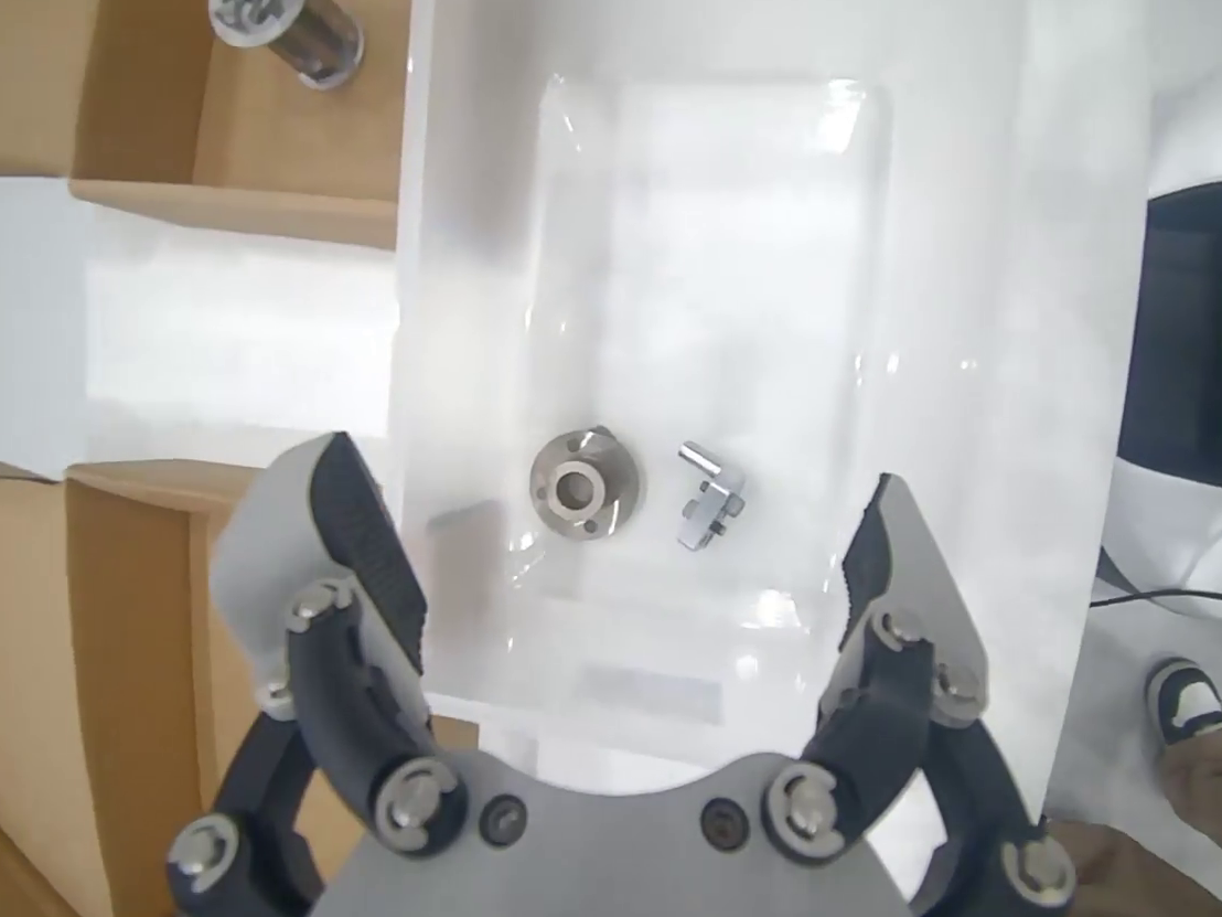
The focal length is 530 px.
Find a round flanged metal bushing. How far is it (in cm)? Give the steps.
Position in the image: (588, 484)
Endpoints: (560, 435), (609, 534)
Size in pixels = √((609 - 560)² + (534 - 435)²) = 110 px
True size ≈ 5.5 cm
Depth = focal length · true size / size in pixels = 530 · 5.5 / 110 = 26.5 cm
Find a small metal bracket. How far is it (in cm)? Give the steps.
Position in the image: (710, 508)
Endpoints: (711, 542), (712, 455)
Size in pixels = √((712 - 711)² + (542 - 455)²) = 87 px
True size ≈ 4.2 cm
Depth = focal length · true size / size in pixels = 530 · 4.2 / 87 = 25.6 cm
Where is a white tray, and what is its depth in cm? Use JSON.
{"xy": [464, 88], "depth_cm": 20.1}
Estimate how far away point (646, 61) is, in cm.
24.3
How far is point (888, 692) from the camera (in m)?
0.074
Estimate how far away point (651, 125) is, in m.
0.246
